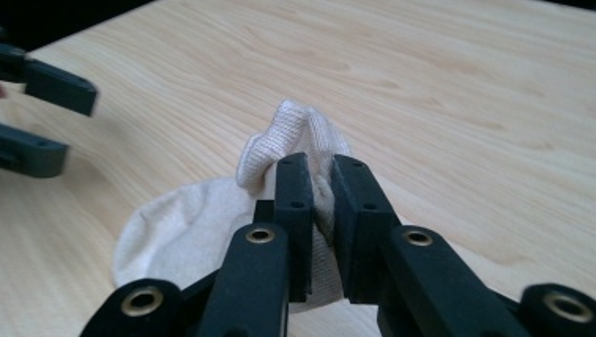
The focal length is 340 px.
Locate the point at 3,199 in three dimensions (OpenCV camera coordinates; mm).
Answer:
(-199, 21, 225)

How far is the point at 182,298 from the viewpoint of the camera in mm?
59

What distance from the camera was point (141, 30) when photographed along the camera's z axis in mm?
387

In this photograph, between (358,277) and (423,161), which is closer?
(358,277)

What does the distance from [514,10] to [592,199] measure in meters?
0.260

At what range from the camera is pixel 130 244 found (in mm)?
188

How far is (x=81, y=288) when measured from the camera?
0.589ft

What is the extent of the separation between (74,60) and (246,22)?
18.5 centimetres

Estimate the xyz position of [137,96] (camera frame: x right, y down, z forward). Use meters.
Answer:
(-0.141, -0.063, 0.299)

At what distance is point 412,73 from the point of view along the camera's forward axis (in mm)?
301

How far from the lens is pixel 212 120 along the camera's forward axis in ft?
0.887

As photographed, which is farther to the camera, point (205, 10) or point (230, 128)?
point (205, 10)

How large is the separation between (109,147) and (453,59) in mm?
301

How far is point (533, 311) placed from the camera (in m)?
0.057

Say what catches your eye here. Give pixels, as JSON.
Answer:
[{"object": "sock", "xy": [186, 235]}]

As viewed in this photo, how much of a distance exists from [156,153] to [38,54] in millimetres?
240

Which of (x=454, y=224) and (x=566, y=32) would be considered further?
(x=566, y=32)

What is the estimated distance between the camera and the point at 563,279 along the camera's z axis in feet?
0.562
